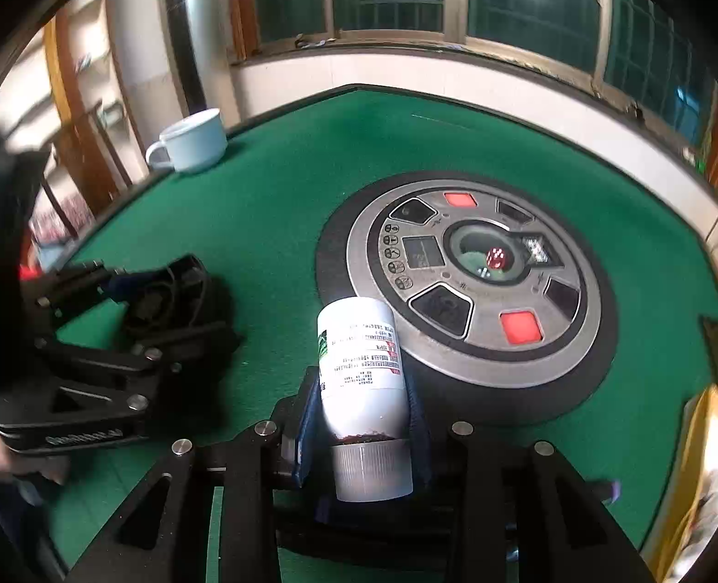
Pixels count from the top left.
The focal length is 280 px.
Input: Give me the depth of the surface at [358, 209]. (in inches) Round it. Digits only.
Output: 8
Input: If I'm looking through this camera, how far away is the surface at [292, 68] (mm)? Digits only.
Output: 1161
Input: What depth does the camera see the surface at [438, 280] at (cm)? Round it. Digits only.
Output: 17
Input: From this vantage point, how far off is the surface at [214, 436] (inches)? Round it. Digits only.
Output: 4
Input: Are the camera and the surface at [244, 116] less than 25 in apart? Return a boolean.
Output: False
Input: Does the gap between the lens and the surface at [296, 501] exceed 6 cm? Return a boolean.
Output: True
